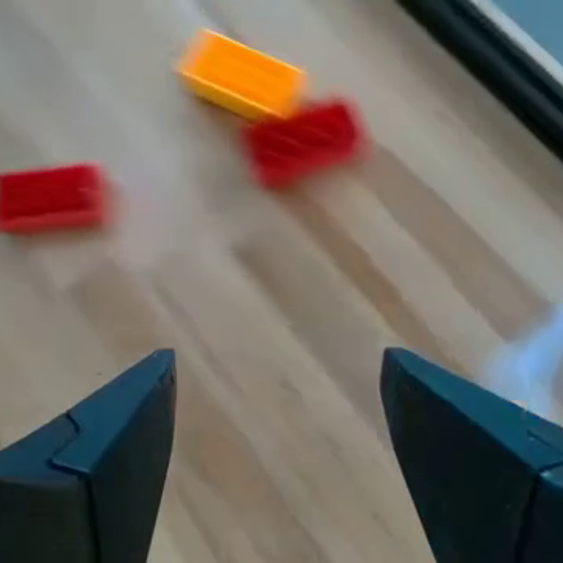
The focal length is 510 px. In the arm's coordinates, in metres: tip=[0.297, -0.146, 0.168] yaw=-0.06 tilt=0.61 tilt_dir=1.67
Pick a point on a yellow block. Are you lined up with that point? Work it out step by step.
Yellow block: at (246, 80)
Spot straight below the gripper: (291, 395)
Error right in the image ~ -0.022 m
Error up in the image ~ 0.178 m
Image right, in the arm's axes = (cos(yaw), sin(yaw)) = (cos(-0.06), sin(-0.06)) = (0.998, -0.060)
Image up, in the arm's axes = (-sin(yaw), cos(yaw)) = (0.060, 0.998)
Move = error right * image right + error up * image up = -0.022 * (0.998, -0.060) + 0.178 * (0.060, 0.998) = (-0.011, 0.179) m
Goal = tip + move = (0.297, -0.146) + (-0.011, 0.179) = (0.286, 0.033) m
Distance to move = sqrt((-0.011)**2 + 0.179**2) = 0.179 m
Lined up (within 0.02 m)? 0.179 >= 0.02, so no
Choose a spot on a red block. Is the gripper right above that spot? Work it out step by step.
Red block: at (308, 141)
Spot straight below the gripper: (291, 395)
Error right in the image ~ 0.014 m
Error up in the image ~ 0.139 m
Image right, in the arm's axes = (cos(yaw), sin(yaw)) = (cos(-0.06), sin(-0.06)) = (0.998, -0.060)
Image up, in the arm's axes = (-sin(yaw), cos(yaw)) = (0.060, 0.998)
Move = error right * image right + error up * image up = 0.014 * (0.998, -0.060) + 0.139 * (0.060, 0.998) = (0.022, 0.138) m
Goal = tip + move = (0.297, -0.146) + (0.022, 0.138) = (0.319, -0.008) m
Distance to move = sqrt(0.022**2 + 0.138**2) = 0.140 m
Lined up (within 0.02 m)? 0.140 >= 0.02, so no
